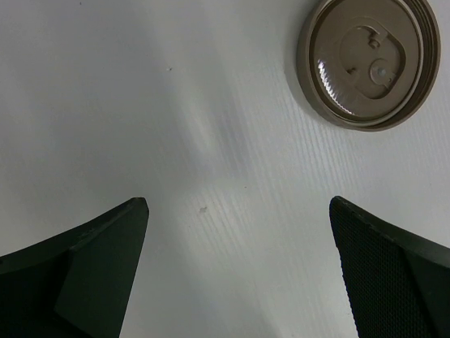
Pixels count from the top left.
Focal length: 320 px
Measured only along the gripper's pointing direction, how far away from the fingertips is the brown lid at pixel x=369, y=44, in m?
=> 0.153
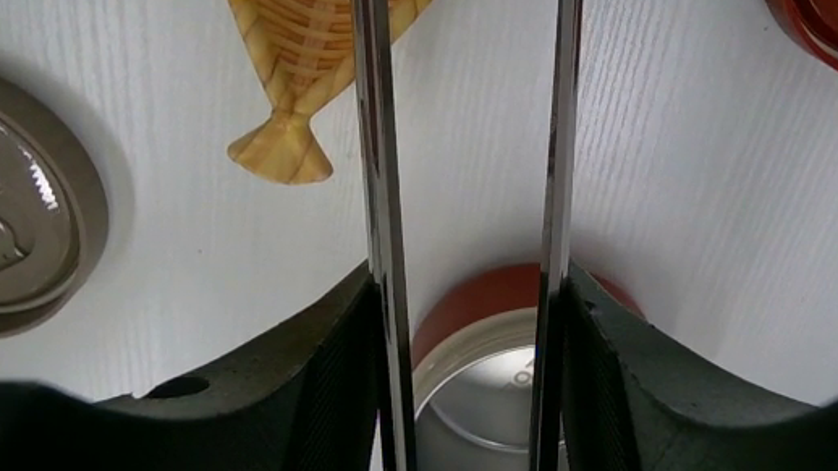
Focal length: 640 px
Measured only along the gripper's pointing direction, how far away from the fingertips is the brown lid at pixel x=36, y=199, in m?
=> 0.068
